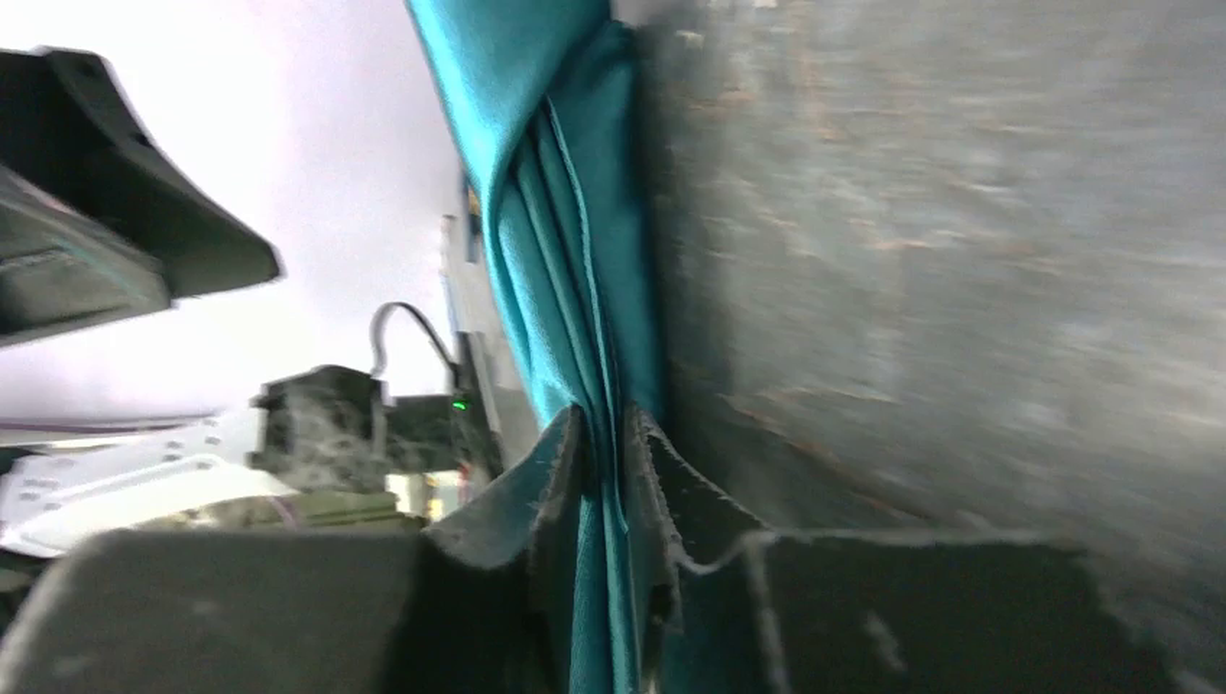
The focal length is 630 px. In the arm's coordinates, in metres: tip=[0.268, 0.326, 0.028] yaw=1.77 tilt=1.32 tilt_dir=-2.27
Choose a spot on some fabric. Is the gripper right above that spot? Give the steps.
Fabric: at (529, 57)
Going straight down, the gripper lands at: (608, 419)
Offset right in the picture: about -0.015 m
Offset up in the picture: about 0.091 m
Picture right, in the arm's axes = (cos(yaw), sin(yaw)) = (cos(1.77), sin(1.77)) = (-0.198, 0.980)
Picture up, in the arm's axes = (-sin(yaw), cos(yaw)) = (-0.980, -0.198)
Move = offset right * picture right + offset up * picture up = -0.015 * (-0.198, 0.980) + 0.091 * (-0.980, -0.198) = (-0.086, -0.033) m
Goal = tip + move = (0.268, 0.326) + (-0.086, -0.033) = (0.182, 0.293) m
Distance to move = sqrt((-0.086)^2 + (-0.033)^2) = 0.092 m
Lined up (within 0.02 m)? 0.092 >= 0.02, so no
